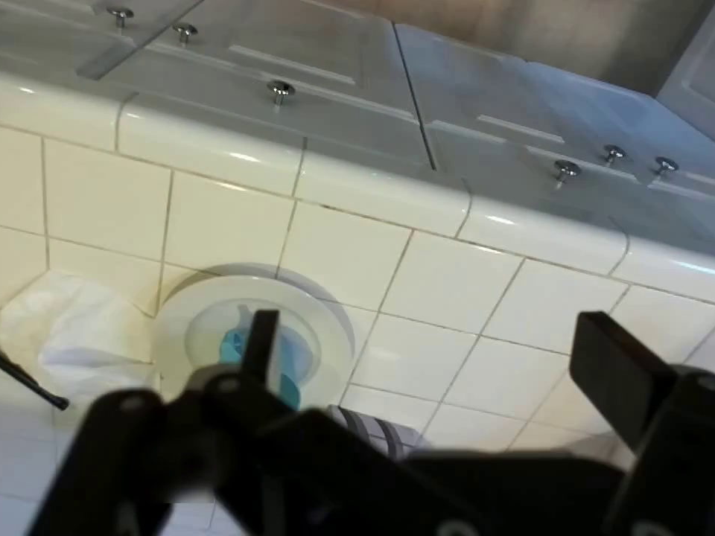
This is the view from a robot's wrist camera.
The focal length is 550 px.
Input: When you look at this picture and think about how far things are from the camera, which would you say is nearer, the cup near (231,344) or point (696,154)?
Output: the cup near (231,344)
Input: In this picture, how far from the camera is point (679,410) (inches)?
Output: 4.1 inches
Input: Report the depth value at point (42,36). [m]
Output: 0.518 metres
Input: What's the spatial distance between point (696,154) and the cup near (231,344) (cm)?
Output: 72.2 centimetres
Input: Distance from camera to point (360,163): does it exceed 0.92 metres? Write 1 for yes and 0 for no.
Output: 0
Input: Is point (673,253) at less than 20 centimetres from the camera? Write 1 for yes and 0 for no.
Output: 0
